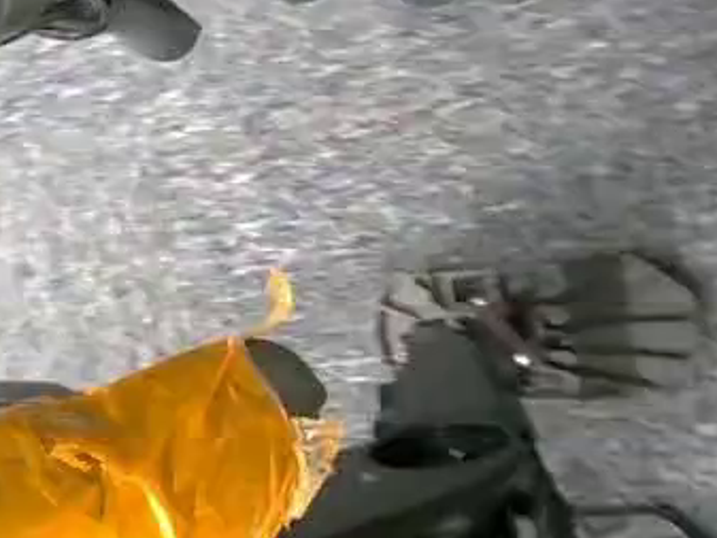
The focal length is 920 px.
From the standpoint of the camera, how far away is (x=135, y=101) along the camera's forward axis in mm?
830

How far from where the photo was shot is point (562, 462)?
2.211 feet

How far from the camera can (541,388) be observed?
64.7 centimetres

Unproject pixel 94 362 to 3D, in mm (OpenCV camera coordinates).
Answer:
(-268, 94, 914)

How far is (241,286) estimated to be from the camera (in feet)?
2.64

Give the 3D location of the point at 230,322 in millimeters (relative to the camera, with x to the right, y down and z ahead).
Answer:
(-116, 47, 820)

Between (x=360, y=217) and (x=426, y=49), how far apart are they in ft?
0.47

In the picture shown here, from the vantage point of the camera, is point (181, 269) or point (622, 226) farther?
point (181, 269)

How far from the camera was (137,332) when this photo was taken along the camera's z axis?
877mm

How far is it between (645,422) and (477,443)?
374mm

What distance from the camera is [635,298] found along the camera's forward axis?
0.61 m

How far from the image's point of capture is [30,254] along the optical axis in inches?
36.55

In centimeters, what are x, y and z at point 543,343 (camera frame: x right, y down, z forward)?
(12.7, 5.1, 64.5)

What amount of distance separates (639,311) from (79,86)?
1.817 ft

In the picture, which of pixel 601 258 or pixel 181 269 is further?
pixel 181 269

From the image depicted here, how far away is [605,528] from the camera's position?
0.66 meters

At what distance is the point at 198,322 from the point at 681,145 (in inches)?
17.65

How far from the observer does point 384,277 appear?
732 millimetres

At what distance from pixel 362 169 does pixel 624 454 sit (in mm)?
286

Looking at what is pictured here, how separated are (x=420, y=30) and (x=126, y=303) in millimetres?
395
